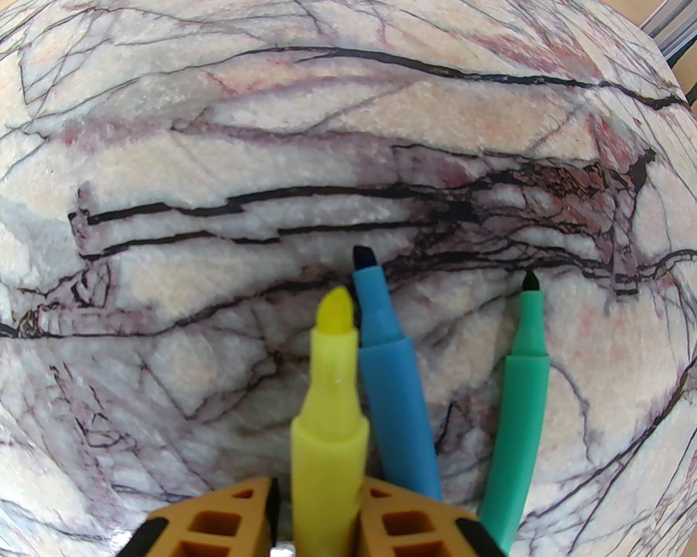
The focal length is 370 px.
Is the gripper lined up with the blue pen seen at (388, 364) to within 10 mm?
No
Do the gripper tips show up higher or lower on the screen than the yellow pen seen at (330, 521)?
Higher
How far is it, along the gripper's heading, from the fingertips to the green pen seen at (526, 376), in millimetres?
9 mm
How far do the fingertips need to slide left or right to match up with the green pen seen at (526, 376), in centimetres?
5.9 cm right
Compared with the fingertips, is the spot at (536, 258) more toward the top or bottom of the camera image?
Top
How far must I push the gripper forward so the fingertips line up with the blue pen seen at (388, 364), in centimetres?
1.1 cm
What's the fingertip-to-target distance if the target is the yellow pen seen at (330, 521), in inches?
1.0 in
